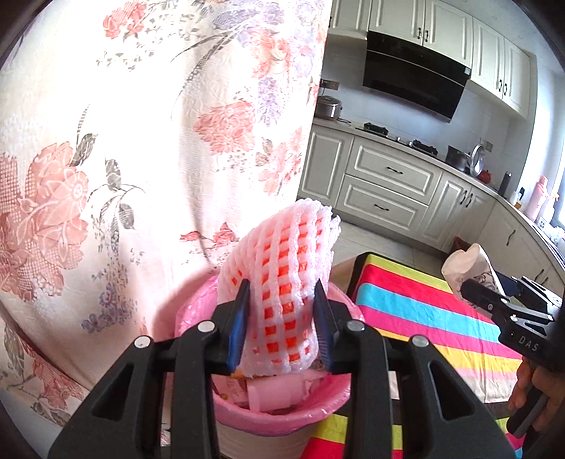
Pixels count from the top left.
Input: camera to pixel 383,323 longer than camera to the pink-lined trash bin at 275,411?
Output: Yes.
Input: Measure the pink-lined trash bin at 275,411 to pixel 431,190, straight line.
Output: 172.0 centimeters.
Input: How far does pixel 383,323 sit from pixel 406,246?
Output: 161.7 centimeters.
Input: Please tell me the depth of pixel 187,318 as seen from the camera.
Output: 24.1 centimeters.
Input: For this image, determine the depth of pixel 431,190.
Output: 136.3 centimeters.
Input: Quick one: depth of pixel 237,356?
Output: 7.3 centimeters.
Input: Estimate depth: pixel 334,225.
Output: 12.2 centimeters.
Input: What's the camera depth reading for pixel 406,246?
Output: 168.6 centimeters.
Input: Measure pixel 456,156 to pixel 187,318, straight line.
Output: 186.4 centimeters.
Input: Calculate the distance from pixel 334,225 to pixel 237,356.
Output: 8.5 centimeters.
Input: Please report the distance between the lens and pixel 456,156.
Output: 118.0 centimeters.
